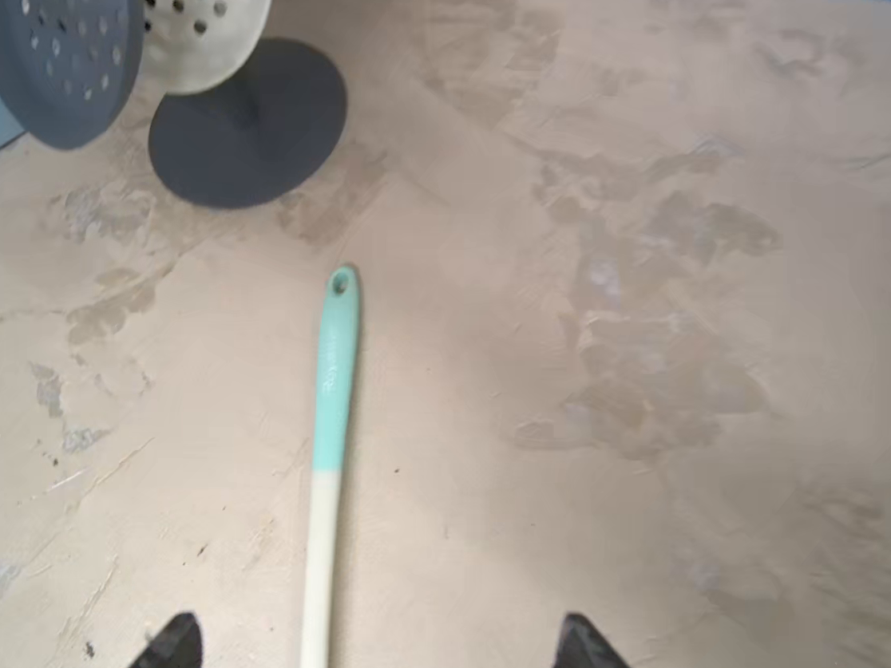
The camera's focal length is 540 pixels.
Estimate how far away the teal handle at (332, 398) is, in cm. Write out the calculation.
Real span ≈ 10.9 cm
Endpoints: (326, 471), (345, 266)
Span in the image = √((345 − 326)² + (471 − 266)²) = 206 px
Distance = focal length × real span / span in the image = 540 × 10.9 / 206 = 28.6 cm
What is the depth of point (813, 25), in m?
0.330
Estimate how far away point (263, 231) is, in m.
0.336
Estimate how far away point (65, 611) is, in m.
0.266
